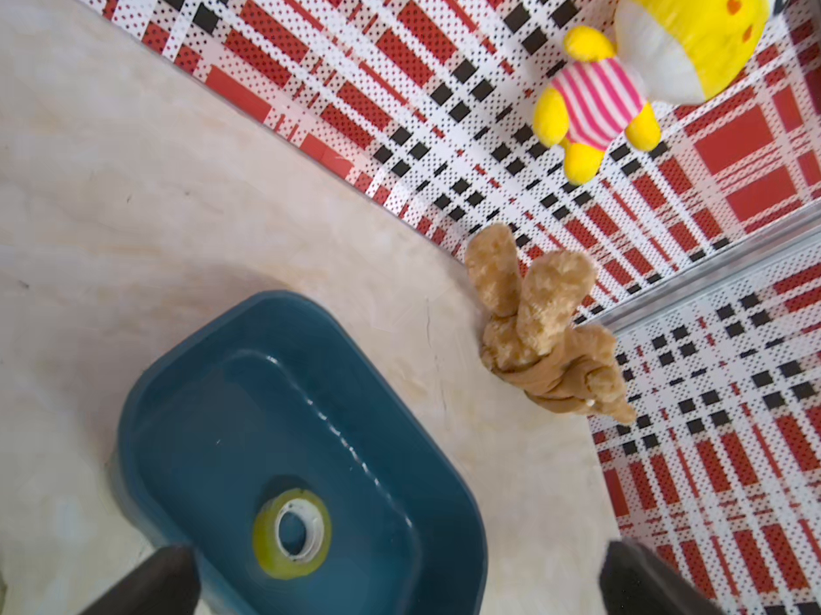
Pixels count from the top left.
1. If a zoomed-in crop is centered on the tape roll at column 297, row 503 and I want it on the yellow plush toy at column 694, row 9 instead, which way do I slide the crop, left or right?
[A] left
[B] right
[B]
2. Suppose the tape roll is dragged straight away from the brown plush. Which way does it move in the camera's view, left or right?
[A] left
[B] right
[A]
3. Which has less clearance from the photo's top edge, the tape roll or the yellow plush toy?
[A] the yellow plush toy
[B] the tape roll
[A]
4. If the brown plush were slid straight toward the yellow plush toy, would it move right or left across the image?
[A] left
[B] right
[B]
